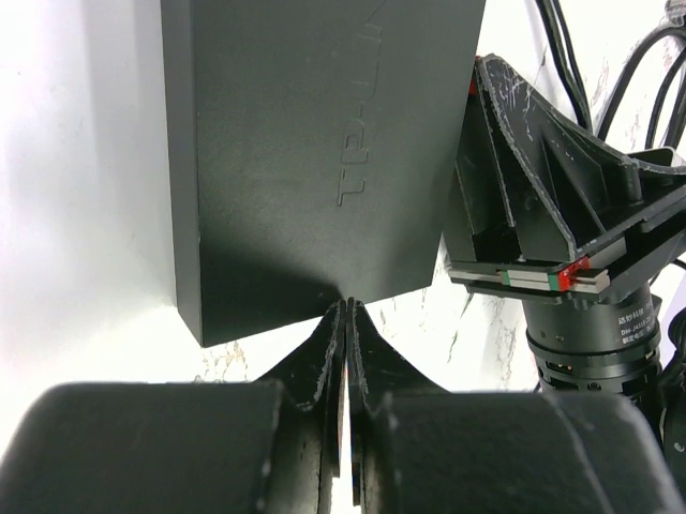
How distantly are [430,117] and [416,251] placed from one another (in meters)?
0.051

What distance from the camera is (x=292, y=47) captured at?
10.7cm

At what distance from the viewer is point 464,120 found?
18.0cm

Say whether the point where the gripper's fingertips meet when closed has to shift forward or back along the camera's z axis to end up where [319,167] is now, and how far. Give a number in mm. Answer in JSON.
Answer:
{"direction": "back", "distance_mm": 25}

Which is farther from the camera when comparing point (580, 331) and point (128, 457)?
point (580, 331)

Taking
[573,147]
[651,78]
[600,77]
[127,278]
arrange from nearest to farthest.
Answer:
[127,278], [573,147], [600,77], [651,78]

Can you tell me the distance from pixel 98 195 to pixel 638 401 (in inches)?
9.32

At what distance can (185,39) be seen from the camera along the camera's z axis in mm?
95

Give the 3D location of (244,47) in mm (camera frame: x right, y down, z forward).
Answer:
(-25, -51, 100)

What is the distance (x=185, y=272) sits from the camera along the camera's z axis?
124 mm

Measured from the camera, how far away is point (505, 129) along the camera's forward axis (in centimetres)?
15.7

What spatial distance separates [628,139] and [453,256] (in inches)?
8.32

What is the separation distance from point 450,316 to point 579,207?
0.343 feet

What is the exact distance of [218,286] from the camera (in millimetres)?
118

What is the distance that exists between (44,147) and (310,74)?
0.230 ft

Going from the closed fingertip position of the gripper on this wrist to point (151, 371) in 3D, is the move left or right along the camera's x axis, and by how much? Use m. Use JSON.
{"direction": "left", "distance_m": 0.067}

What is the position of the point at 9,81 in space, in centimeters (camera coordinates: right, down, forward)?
(-7.9, -4.1, 9.7)

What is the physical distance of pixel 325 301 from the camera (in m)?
0.146

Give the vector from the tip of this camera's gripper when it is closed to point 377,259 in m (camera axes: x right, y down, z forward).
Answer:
(0.012, -0.018, 0.005)

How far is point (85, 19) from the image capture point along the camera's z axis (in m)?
0.101

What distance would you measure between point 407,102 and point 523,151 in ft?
0.174

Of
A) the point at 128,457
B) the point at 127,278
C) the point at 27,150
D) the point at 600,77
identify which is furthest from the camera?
the point at 600,77

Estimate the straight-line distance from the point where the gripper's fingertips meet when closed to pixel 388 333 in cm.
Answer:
7.6

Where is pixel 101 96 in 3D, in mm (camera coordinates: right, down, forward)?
(-65, -42, 108)

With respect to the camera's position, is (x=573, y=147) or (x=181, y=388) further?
(x=573, y=147)

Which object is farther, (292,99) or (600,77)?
(600,77)

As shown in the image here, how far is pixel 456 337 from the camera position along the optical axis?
26.1 cm
